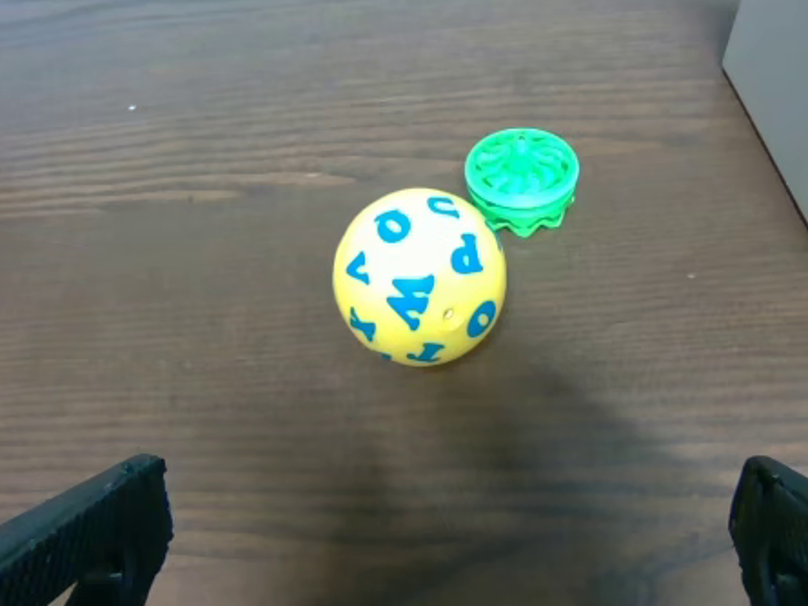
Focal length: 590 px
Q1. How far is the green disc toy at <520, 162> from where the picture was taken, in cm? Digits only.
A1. 27.2

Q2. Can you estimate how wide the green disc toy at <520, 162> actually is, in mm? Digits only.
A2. 48

